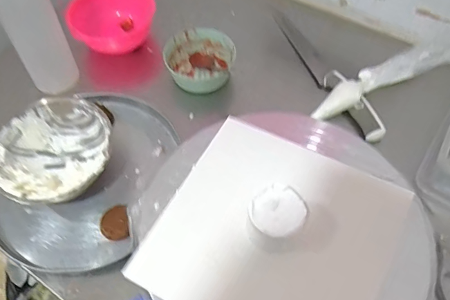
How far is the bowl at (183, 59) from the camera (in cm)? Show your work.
Opposite edges: (162, 58), (235, 58)
Physical span ≈ 12.7 cm
Apparent span = 235 - 162 = 73 px
Focal length ≈ 410 px
Distance = focal length * physical span / apparent span = 410 * 12.7 / 73 = 71.3 cm
